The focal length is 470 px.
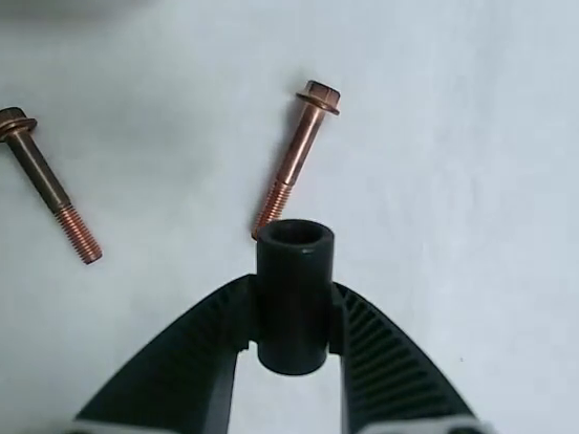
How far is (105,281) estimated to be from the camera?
0.733 ft

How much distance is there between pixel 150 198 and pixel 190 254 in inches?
1.22

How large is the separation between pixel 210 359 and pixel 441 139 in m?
0.156

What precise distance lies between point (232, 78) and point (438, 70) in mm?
91

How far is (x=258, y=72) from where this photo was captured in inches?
8.34

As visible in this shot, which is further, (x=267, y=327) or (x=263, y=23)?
(x=263, y=23)

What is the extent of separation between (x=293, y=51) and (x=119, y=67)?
0.077 meters

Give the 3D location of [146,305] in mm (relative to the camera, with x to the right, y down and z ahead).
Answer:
(-67, 42, 224)

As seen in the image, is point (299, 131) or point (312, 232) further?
point (299, 131)

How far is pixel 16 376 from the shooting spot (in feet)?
0.752

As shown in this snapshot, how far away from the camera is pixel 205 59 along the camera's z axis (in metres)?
0.212

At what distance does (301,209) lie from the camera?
21.7cm

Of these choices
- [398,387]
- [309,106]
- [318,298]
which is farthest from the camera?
[309,106]

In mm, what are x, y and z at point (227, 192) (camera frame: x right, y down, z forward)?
(-29, -11, 218)

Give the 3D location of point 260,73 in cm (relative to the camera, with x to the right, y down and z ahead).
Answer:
(-1.3, -6.3, 21.2)

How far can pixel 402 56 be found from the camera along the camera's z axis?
8.21 inches

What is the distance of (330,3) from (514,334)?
17.3 centimetres

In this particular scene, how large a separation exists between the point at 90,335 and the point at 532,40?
0.790 ft

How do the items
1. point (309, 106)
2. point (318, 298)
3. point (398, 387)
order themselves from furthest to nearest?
point (309, 106) → point (318, 298) → point (398, 387)

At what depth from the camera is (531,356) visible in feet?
0.720

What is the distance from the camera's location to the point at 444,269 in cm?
21.8

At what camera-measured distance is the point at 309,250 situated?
0.114 m

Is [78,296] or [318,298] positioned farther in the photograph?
[78,296]
